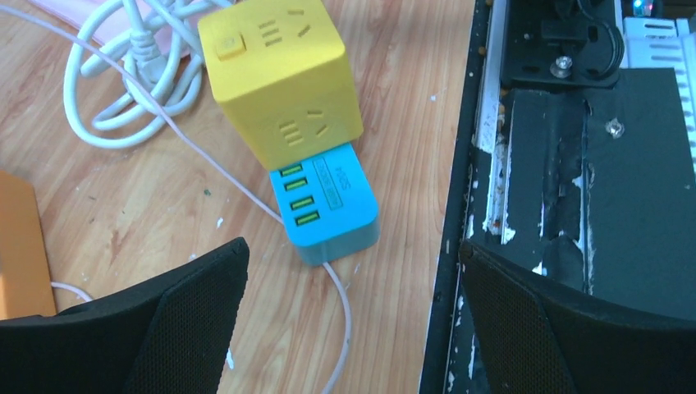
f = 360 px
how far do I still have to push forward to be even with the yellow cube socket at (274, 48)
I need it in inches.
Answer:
Around 2.6in
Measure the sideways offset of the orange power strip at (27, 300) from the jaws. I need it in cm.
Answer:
Left 18.3cm
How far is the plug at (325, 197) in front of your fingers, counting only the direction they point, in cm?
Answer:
Around 3.8cm
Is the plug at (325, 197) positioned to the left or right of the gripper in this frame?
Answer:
Left
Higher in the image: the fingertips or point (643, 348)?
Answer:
The fingertips
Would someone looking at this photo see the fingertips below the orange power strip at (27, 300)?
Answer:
No
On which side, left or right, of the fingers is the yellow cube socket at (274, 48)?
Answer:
Left
